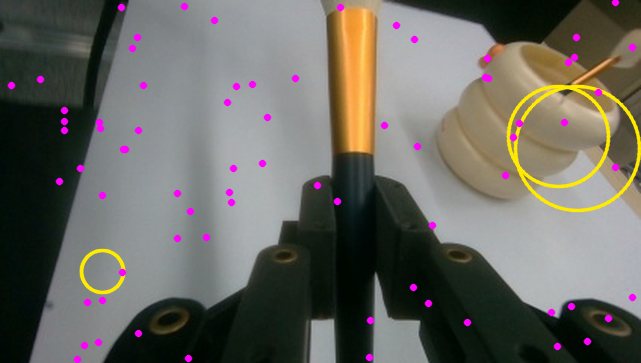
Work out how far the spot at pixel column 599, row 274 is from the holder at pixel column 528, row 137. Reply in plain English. I'd say 14.4 centimetres.
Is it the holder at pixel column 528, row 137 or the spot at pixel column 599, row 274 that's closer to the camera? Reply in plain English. The holder at pixel column 528, row 137, it seems.
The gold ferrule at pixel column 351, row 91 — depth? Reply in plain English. 9.1 centimetres from the camera.
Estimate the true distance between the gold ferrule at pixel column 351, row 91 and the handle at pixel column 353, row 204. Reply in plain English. It comes to 3.2 centimetres.
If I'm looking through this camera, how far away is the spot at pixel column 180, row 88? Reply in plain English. I'd say 25.1 centimetres.
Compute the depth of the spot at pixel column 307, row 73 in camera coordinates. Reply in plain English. 31.1 centimetres, roughly.
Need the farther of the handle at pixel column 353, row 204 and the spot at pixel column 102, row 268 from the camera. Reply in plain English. The spot at pixel column 102, row 268 sits farther back.
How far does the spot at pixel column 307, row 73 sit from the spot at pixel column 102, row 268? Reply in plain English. Looks like 22.9 centimetres.
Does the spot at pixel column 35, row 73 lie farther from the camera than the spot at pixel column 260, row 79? Yes
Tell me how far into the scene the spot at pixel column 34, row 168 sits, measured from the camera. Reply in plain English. Roughly 24.5 centimetres.
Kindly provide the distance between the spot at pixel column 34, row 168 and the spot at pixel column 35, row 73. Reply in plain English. 106.3 centimetres
